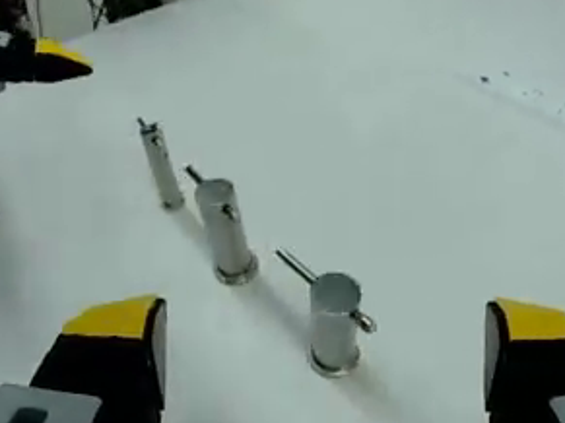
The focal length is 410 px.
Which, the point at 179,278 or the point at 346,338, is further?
the point at 179,278

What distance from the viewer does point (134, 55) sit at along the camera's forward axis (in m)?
0.453

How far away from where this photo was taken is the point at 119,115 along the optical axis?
0.362 meters

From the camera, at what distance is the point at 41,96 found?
404 millimetres

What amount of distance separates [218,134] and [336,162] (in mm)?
102

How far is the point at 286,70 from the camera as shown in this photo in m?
0.400

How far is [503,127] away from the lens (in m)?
0.312

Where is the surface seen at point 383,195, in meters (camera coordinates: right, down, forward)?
(0.068, -0.010, 0.273)

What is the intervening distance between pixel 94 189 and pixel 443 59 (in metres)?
0.370

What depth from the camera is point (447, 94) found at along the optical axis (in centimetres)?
35.2

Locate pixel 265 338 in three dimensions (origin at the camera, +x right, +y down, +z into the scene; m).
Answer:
(-0.010, 0.067, 0.209)

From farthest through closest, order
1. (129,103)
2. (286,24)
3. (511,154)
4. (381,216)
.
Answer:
(286,24) > (129,103) > (511,154) > (381,216)

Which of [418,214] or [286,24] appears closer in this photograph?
[418,214]

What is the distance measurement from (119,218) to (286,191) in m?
0.119

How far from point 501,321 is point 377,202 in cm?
18.3

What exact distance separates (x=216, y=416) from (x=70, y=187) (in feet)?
0.694

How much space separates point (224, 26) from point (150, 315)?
0.482 m

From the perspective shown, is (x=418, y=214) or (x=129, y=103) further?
(x=129, y=103)

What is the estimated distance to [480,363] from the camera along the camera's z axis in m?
0.184

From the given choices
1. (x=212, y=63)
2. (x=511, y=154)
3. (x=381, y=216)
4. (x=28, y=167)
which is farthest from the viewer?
(x=212, y=63)

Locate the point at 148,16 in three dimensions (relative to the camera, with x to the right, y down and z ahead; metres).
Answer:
(-0.211, -0.288, 0.552)

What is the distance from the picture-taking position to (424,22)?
0.473m

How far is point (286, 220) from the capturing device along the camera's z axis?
0.868ft
